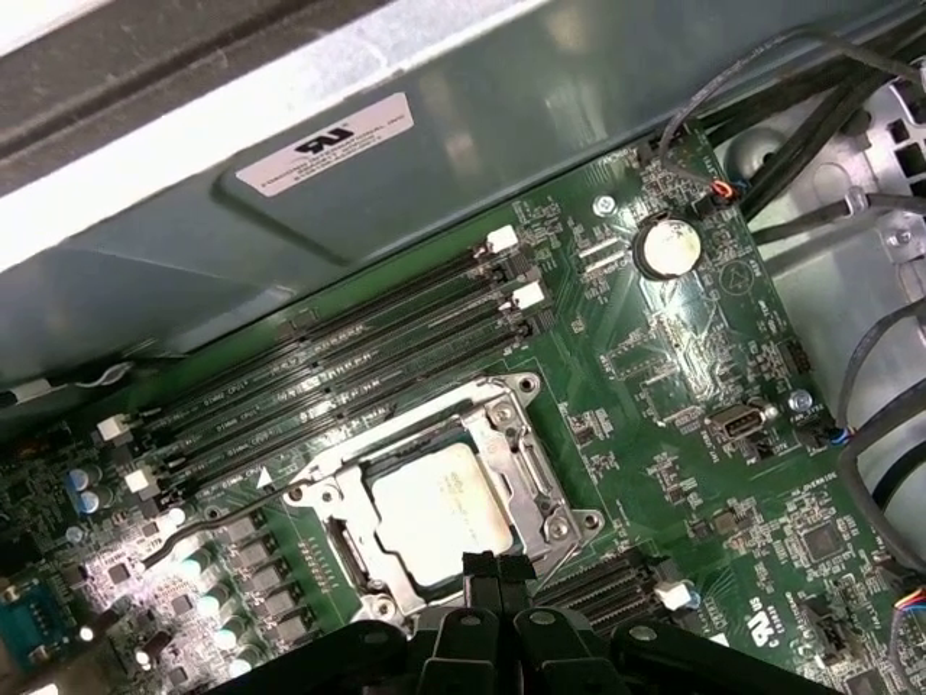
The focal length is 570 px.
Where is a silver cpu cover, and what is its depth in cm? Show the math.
Location: (452, 478)
Edge pixels: (338, 555), (548, 460)
Apparent span = sqrt((548 - 338)**2 + (555 - 460)**2) = 230 px
Real span ~ 8.3 cm
Distance from the camera = focal length * real span / apparent span = 570 * 8.3 / 230 = 20.6 cm
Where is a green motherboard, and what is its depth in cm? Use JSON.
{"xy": [680, 423], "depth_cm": 20.8}
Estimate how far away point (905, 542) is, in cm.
20.2
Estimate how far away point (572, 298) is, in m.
0.21
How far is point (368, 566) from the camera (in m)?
0.20
